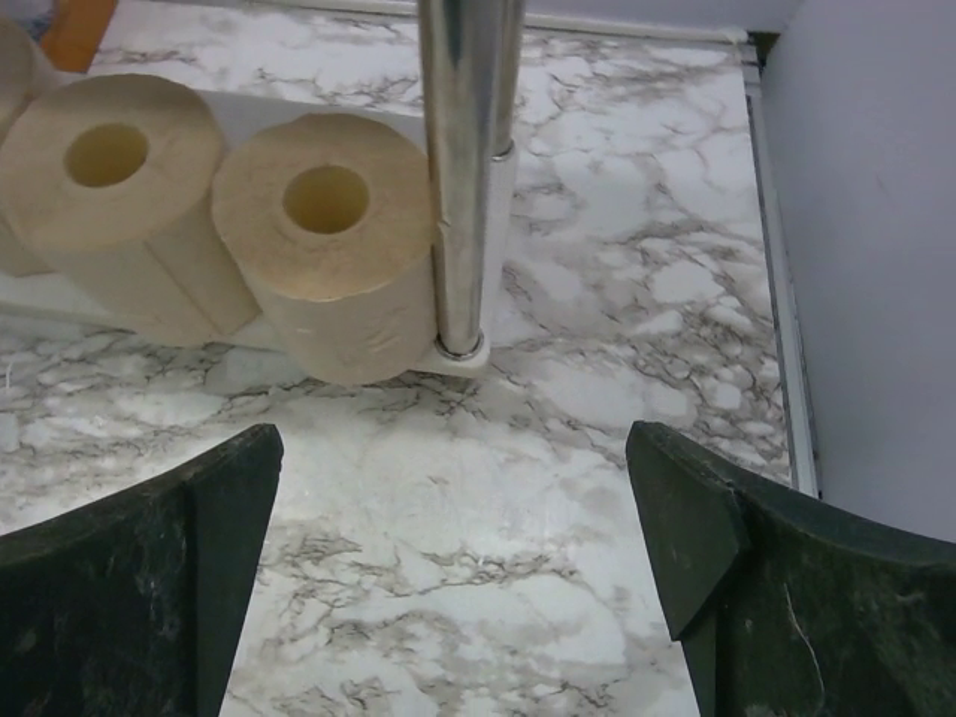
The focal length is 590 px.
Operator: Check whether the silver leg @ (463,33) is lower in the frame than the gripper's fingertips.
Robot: no
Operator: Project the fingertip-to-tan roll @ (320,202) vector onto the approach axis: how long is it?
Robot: approximately 6.9 inches
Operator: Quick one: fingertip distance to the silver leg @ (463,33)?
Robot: approximately 4.3 inches
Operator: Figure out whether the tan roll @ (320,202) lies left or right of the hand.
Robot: left
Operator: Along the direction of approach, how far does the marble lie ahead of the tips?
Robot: approximately 2.3 inches
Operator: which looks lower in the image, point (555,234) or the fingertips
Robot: the fingertips
